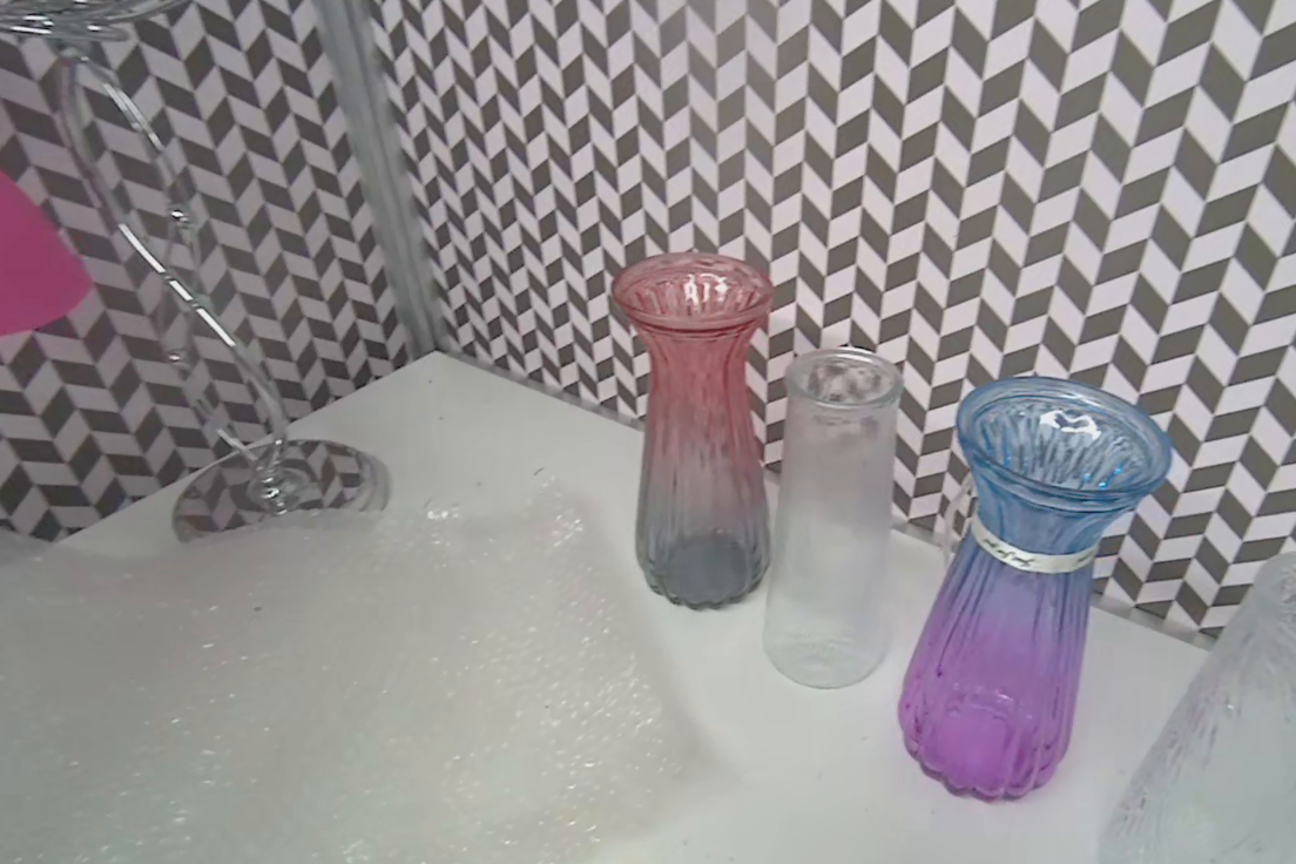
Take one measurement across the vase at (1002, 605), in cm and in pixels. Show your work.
Physical size ≈ 21.6 cm
Endpoints: (940, 779), (1083, 385)
Size in pixels = √((1083 − 940)² + (779 − 385)²) = 419 px
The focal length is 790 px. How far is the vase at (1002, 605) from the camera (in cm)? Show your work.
Depth = focal length × physical size / size in pixels = 790 × 21.6 / 419 = 40.7 cm
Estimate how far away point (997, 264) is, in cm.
55.6
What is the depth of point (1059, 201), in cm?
51.7
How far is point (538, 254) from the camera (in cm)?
75.1
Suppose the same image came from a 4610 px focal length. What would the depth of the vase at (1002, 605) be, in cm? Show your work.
Depth = focal length × physical size / size in pixels = 4610 × 21.6 / 419 = 237.7 cm
